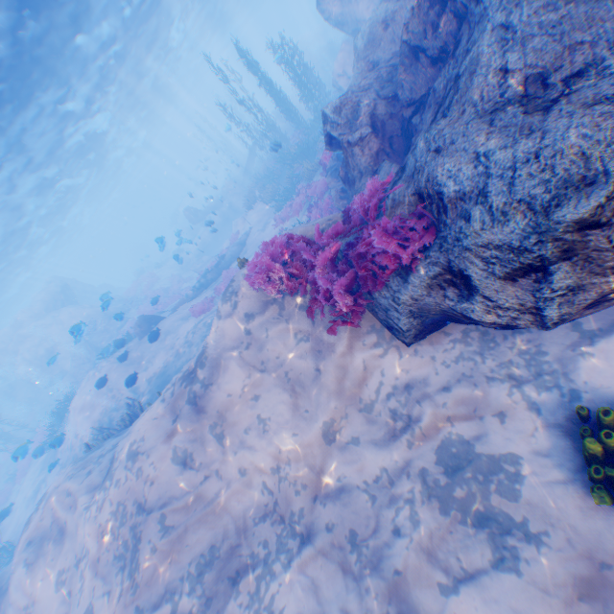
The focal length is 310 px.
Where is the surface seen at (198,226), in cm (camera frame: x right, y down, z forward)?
(-1422, -1046, 4009)

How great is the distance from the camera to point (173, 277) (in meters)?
32.1

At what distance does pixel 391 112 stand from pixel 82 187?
40.6m

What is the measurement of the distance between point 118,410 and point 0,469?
2137 cm

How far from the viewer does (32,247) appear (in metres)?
34.6

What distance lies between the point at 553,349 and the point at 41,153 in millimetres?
28626

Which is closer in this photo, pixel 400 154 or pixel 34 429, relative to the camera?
pixel 400 154

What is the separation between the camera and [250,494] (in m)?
5.63

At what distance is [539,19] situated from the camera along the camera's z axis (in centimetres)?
410

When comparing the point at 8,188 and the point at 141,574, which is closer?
the point at 141,574

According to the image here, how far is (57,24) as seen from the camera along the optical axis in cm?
1321

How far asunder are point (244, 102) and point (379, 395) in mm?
22709

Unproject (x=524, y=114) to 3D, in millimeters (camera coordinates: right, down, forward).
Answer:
(2736, -2422, 3865)

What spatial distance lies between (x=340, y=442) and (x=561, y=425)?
3.10 m

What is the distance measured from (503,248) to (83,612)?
9.89 meters

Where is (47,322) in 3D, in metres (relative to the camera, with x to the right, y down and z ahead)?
(-24.28, 1.48, 28.72)

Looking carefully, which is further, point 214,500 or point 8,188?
point 8,188

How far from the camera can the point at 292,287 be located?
610 centimetres

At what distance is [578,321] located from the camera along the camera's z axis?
4.49 m

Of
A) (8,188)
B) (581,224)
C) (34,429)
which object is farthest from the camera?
(34,429)

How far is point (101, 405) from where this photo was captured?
1530 cm

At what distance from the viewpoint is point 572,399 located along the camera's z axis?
4016 millimetres

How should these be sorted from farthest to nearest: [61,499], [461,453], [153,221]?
[153,221], [61,499], [461,453]
